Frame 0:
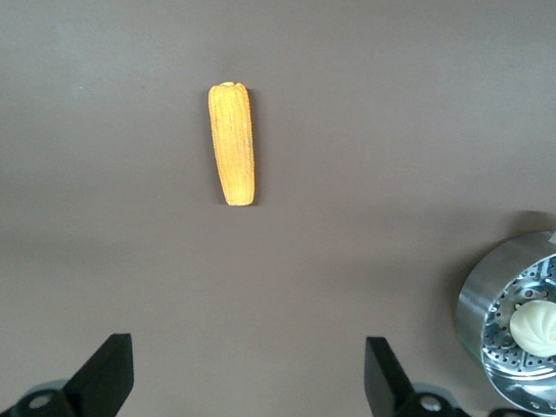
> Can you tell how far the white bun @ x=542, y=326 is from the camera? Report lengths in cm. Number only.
53.9
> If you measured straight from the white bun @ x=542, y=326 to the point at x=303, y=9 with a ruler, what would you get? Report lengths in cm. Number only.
53.0
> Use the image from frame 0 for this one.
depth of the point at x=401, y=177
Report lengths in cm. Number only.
53.9
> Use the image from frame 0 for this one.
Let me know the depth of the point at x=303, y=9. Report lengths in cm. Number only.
49.1
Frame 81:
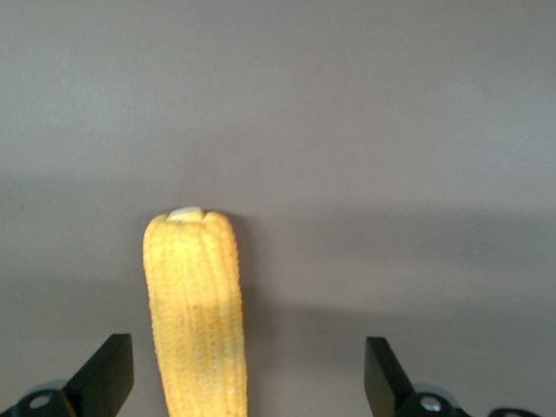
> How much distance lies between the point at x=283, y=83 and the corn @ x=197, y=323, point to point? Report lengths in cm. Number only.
14.2
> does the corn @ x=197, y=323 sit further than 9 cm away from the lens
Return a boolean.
True
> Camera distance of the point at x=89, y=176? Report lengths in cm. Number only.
24.3
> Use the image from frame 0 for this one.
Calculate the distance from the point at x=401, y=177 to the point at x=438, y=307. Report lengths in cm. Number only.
20.5
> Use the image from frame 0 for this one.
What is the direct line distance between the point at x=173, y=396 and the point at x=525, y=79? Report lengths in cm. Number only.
68.1
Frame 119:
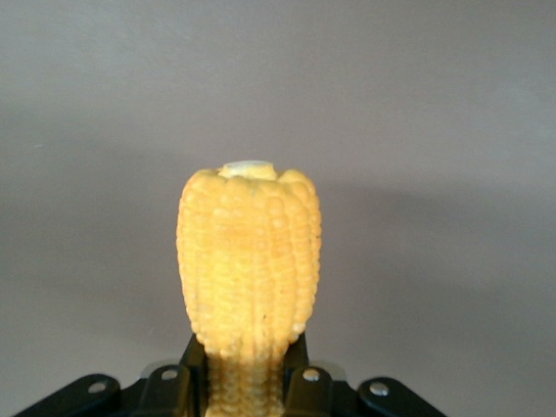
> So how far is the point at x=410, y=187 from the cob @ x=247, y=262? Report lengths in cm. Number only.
19.9
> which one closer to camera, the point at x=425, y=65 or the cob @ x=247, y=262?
cob @ x=247, y=262
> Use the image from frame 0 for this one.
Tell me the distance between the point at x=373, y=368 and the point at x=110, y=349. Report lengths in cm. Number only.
9.0
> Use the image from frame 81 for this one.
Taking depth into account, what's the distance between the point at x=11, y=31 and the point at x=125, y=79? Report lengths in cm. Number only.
7.4
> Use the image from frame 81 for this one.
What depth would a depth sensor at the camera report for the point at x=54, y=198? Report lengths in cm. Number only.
24.5
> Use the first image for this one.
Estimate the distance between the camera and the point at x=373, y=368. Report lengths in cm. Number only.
13.5
